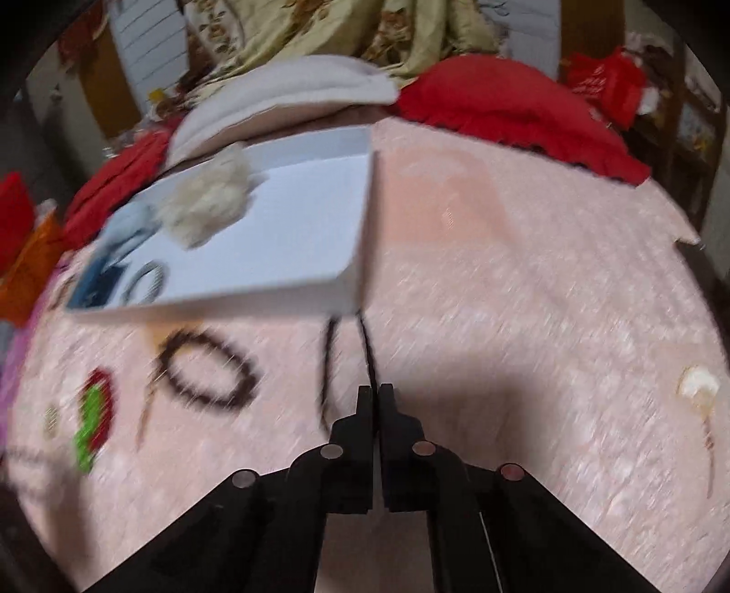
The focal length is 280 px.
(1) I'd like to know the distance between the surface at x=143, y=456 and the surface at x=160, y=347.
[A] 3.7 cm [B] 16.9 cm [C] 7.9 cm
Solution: [C] 7.9 cm
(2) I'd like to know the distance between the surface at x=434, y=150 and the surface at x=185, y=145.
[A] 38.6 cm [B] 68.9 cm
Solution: [A] 38.6 cm
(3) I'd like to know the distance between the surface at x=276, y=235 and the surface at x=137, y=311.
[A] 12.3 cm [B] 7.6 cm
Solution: [A] 12.3 cm
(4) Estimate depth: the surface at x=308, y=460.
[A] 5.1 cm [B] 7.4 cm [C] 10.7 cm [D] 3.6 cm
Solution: [B] 7.4 cm
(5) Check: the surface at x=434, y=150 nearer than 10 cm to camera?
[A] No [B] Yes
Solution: [A] No
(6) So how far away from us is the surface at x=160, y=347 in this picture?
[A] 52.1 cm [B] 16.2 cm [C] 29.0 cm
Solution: [B] 16.2 cm
